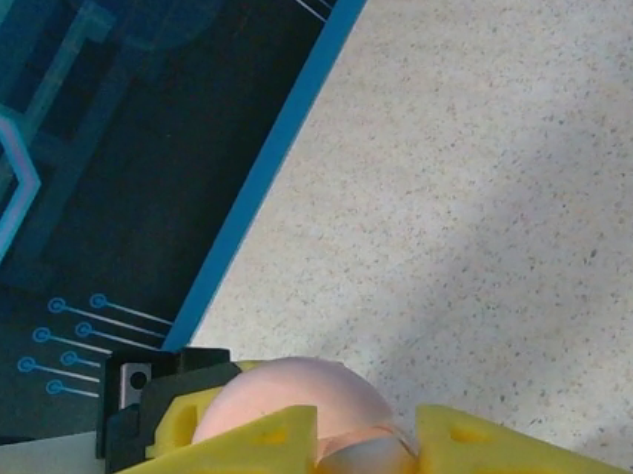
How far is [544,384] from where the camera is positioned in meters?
0.338

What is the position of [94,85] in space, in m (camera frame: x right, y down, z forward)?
(-0.236, -0.162, 0.628)

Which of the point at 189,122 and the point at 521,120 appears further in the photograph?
the point at 189,122

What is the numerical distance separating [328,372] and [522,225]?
304mm

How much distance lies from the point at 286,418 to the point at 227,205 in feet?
2.197

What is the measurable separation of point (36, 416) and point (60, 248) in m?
0.203

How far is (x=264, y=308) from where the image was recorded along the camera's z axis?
0.586m

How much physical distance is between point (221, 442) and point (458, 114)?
441mm

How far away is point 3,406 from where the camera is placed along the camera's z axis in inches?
26.43

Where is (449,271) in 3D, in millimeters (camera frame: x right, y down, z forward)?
(99, 26, 424)

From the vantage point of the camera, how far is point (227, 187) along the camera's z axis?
736 mm

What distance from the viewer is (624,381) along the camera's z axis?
11.95 inches

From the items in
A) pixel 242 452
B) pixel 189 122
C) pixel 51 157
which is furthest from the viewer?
pixel 189 122

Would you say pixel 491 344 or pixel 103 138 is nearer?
pixel 491 344

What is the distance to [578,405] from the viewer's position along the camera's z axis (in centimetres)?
31.8

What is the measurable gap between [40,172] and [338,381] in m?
0.593

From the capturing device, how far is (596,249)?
1.125 feet

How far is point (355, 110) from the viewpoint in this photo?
1.961 ft

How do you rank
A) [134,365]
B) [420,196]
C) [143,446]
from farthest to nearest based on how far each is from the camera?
1. [420,196]
2. [134,365]
3. [143,446]

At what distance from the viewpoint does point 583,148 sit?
0.376 metres

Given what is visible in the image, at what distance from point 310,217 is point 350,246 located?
0.260ft

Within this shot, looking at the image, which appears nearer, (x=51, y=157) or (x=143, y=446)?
(x=143, y=446)

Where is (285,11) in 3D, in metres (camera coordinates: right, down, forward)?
(-0.038, -0.279, 0.711)
